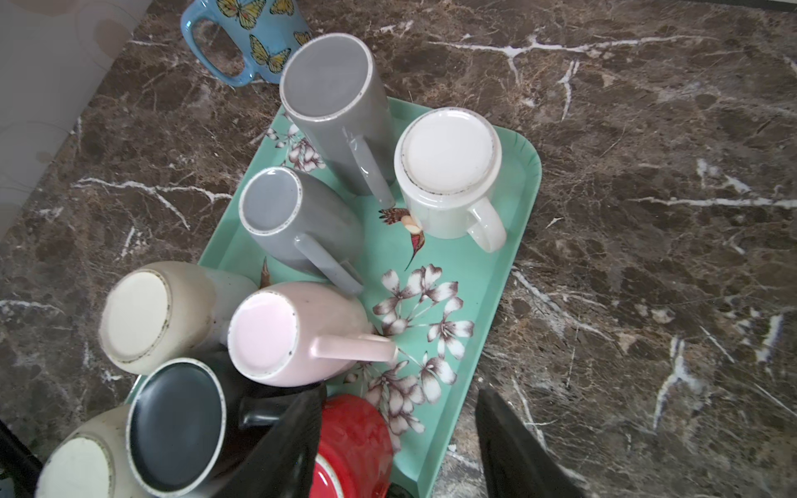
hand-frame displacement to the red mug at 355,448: Left by 1in, down by 5in, forward by 2in.
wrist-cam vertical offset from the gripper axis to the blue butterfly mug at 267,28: Up by 6in.
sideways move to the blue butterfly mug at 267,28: Left by 6in.
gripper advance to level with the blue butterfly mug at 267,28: 12in.
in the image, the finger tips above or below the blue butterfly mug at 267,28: Below.
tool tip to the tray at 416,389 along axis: 4in.
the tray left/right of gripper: Right.
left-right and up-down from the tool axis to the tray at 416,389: Right by 1in, down by 5in.
